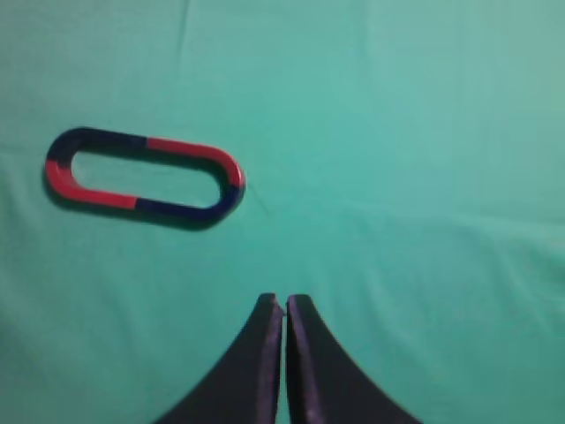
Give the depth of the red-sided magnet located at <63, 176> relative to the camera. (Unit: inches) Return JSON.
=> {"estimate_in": 15.4}
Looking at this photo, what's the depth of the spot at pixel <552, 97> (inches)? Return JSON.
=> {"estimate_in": 14.9}
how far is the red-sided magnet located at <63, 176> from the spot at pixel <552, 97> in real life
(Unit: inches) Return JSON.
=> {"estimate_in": 17.1}
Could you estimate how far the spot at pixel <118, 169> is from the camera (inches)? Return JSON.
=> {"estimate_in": 15.7}
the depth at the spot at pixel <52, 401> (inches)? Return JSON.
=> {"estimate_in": 14.9}
